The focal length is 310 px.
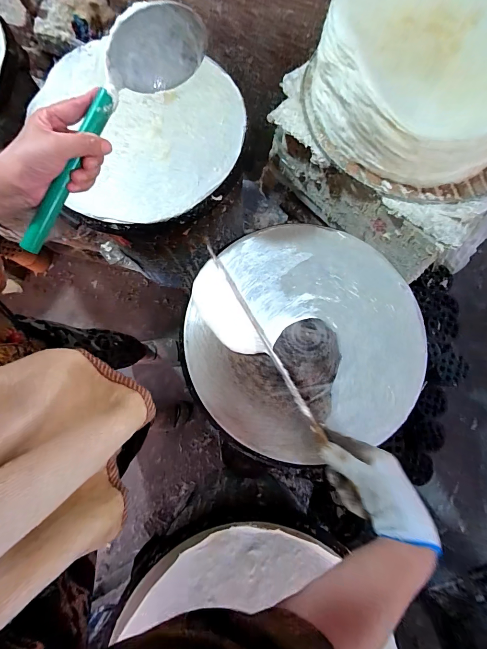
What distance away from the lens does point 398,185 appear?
22.74 inches

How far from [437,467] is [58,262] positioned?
193.3 cm

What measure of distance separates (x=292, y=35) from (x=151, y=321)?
111.4cm

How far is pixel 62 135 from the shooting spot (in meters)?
0.342

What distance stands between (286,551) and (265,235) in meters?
0.488

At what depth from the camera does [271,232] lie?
54.0 cm

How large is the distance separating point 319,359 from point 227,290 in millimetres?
179

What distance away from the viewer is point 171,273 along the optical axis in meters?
0.840

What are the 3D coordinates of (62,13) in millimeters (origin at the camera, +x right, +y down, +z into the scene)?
(-451, -773, 764)

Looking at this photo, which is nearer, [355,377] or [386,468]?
[386,468]

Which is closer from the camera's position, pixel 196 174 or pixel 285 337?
pixel 285 337

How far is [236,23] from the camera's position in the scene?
0.832m

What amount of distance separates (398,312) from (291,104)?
48.9 cm

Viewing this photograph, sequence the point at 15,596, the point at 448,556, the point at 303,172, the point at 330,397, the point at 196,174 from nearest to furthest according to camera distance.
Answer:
the point at 15,596 < the point at 330,397 < the point at 196,174 < the point at 303,172 < the point at 448,556

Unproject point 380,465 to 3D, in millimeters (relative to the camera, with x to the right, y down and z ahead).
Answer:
(165, 170, 371)

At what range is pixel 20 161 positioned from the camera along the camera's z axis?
0.329 m

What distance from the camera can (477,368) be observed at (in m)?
1.190

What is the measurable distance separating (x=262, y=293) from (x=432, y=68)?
0.467 m

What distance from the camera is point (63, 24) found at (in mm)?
766

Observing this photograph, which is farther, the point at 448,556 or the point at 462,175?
the point at 448,556

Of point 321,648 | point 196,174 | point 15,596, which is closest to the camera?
point 15,596

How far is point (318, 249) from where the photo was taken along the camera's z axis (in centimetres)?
52.6

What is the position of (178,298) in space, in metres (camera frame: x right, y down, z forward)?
(-0.300, -0.120, 1.412)
